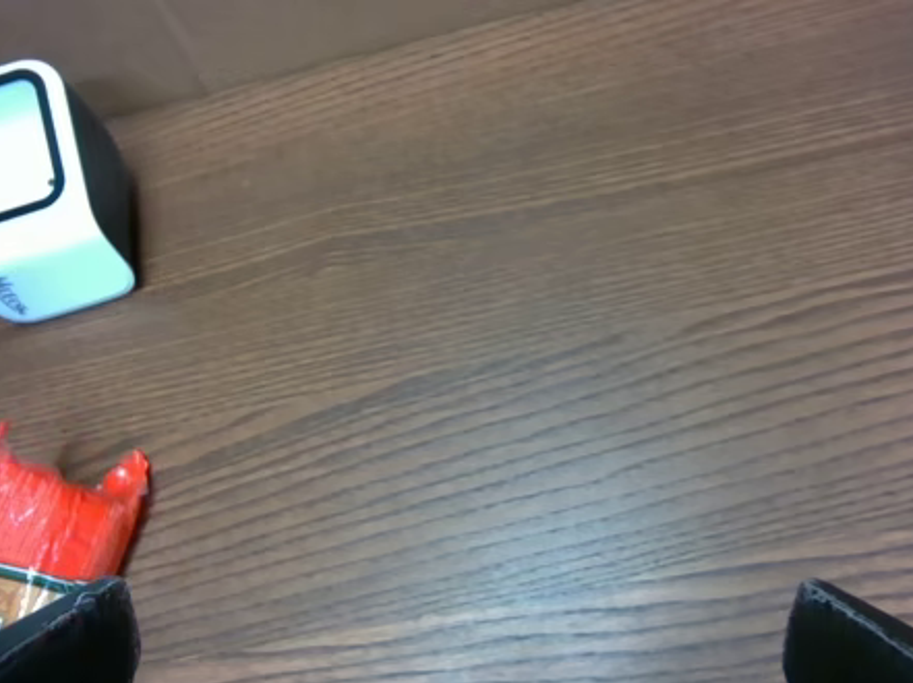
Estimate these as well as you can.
Centering the tool tip on the red-wrapped spaghetti packet calls for a sideways translation of 190 mm left.
In the pointing direction, the distance still to close between the jaws and the red-wrapped spaghetti packet is 173 mm.
